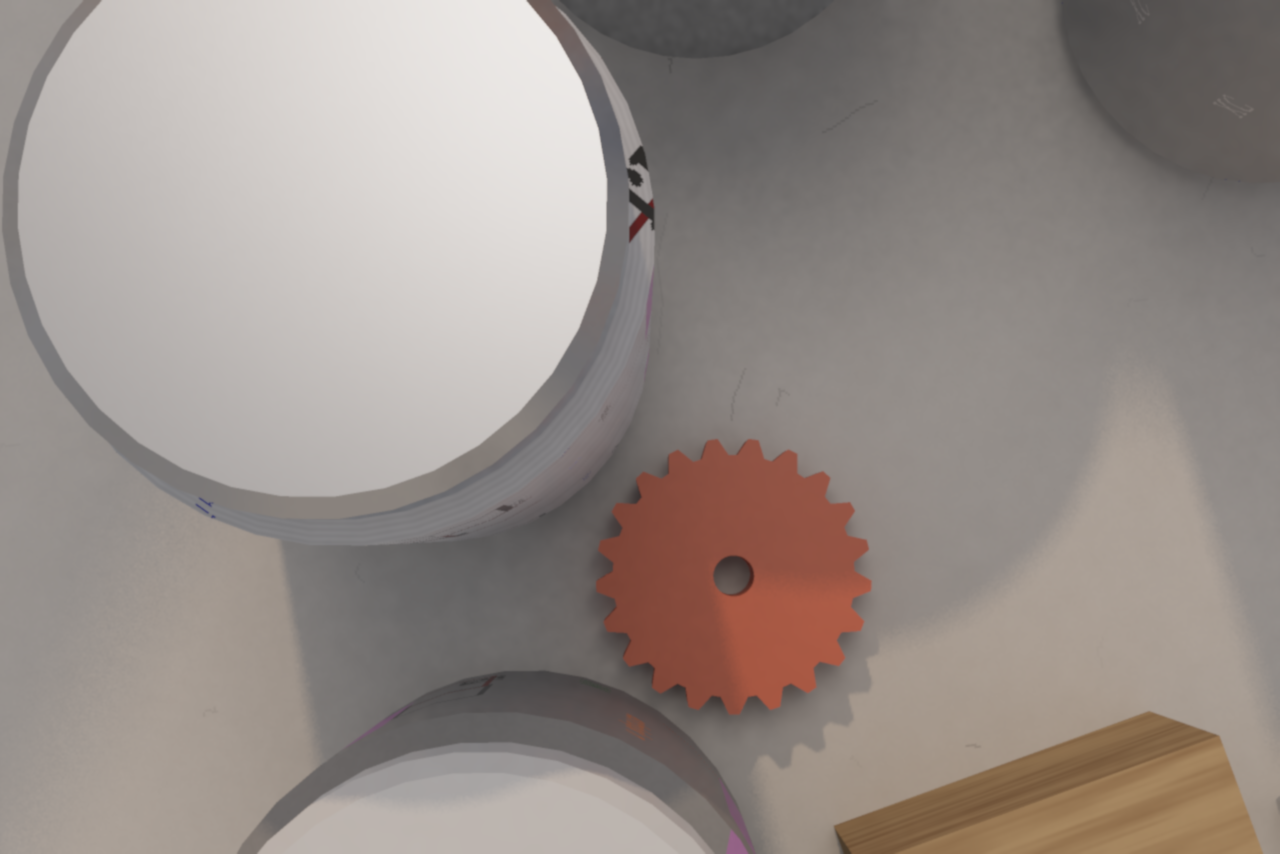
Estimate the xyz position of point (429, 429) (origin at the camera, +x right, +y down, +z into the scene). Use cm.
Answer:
(-1.9, 0.0, 19.8)

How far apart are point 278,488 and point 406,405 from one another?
0.01 meters

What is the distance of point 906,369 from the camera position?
0.34m

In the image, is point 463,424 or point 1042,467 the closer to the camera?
point 463,424

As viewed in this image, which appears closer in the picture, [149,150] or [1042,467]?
[149,150]

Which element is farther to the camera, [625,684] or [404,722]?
[625,684]

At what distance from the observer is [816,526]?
1.073 ft

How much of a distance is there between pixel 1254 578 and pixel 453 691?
0.13 metres

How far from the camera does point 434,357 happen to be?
199mm

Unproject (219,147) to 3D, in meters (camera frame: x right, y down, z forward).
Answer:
(-0.038, -0.025, 0.200)

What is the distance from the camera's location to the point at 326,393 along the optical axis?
0.20m

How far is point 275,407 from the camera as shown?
0.20 metres

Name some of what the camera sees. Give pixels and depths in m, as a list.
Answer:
- jar (337, 257): 0.199 m

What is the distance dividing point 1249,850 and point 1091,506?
0.06m

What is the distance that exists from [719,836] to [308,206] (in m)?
0.10

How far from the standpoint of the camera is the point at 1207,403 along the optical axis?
341 millimetres

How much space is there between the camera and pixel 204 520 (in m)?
0.34

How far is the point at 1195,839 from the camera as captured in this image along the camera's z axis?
0.975ft
